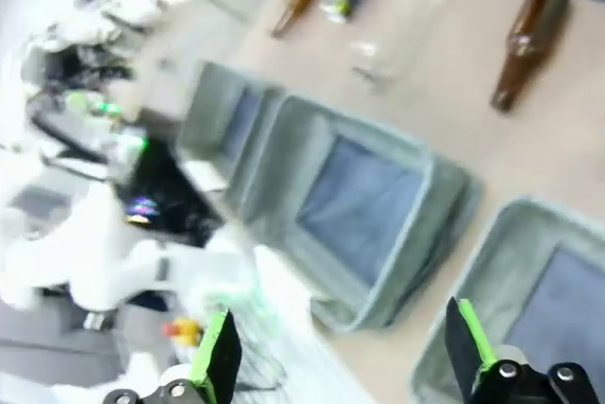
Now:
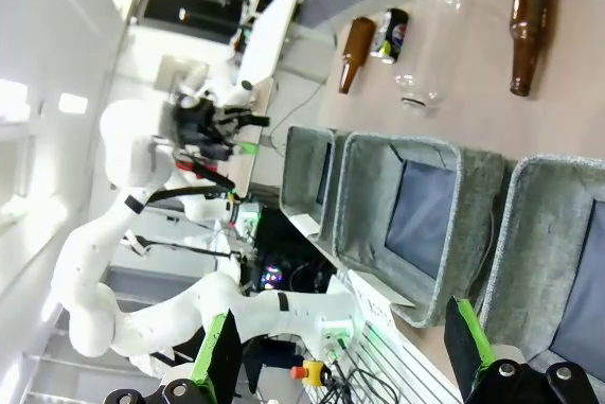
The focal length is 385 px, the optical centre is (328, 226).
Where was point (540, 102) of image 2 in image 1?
[521, 124]
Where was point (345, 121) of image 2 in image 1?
[271, 70]
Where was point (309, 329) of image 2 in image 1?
[189, 287]
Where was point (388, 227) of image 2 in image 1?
[304, 201]
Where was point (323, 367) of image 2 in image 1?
[197, 328]
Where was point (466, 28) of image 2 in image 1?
[447, 15]
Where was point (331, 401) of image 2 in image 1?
hidden
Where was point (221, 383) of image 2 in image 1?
on the gripper
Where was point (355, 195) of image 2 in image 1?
[276, 161]
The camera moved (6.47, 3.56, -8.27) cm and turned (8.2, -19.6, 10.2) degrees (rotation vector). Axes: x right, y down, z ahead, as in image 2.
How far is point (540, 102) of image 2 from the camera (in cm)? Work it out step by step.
In image 1: (521, 124)
Lens distortion: too large to triangulate
Depth by eye ≈ 40.8 cm
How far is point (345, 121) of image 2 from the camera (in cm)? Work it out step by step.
In image 1: (271, 70)
Lens distortion: too large to triangulate
Depth by eye ≈ 91.7 cm
